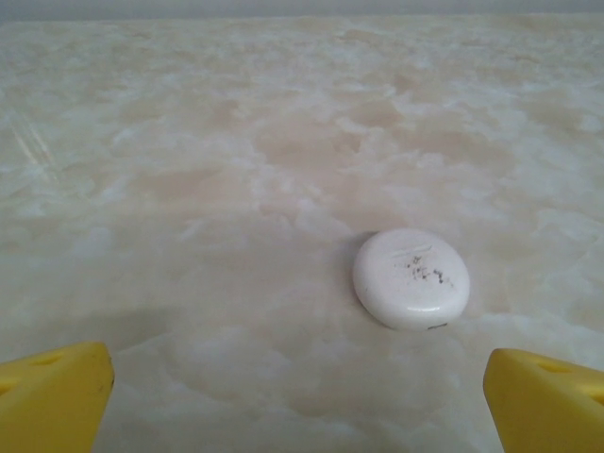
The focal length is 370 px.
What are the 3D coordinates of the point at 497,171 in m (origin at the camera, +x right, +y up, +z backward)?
(0.126, 0.036, -0.230)

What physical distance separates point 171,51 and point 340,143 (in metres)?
0.205

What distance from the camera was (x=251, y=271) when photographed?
0.179 meters

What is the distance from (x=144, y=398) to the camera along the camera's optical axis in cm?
13.9

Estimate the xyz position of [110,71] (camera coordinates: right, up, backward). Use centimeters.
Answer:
(-15.9, 13.6, -31.6)

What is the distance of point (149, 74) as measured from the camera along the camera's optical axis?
31.2 centimetres

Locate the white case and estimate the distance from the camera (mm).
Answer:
(412, 277), 153 mm

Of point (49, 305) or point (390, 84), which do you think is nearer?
point (49, 305)

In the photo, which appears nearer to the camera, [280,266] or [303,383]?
[303,383]

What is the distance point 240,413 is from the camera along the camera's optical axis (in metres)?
0.136

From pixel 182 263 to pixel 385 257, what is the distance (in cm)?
9.7

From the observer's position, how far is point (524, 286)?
17.4cm

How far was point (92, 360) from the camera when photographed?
0.289 feet

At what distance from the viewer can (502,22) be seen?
0.397m

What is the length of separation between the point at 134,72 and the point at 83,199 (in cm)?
15.7

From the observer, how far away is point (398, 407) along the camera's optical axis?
138mm

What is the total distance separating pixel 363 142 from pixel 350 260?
0.327ft

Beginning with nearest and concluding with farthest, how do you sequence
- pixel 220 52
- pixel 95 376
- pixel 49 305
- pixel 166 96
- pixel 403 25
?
pixel 95 376 → pixel 49 305 → pixel 166 96 → pixel 220 52 → pixel 403 25
